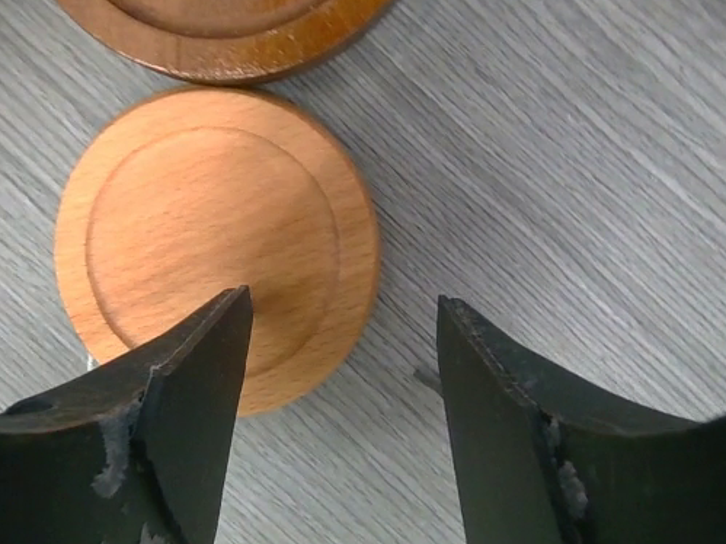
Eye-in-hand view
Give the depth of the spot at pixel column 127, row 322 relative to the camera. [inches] 6.1 in
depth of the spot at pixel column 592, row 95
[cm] 15.6 cm
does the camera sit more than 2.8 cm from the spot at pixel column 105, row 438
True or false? True
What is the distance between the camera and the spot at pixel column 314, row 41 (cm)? 13.8 cm
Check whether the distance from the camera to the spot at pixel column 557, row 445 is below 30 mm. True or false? False
